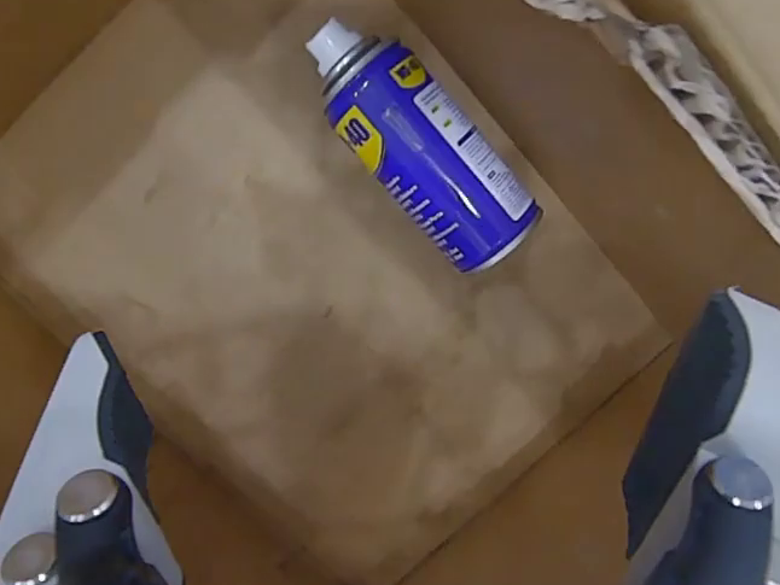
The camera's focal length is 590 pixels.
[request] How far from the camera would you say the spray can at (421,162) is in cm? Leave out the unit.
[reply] 23.0
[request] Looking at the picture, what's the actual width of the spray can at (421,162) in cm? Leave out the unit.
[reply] 4.5
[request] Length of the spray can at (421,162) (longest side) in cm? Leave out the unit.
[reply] 11.8
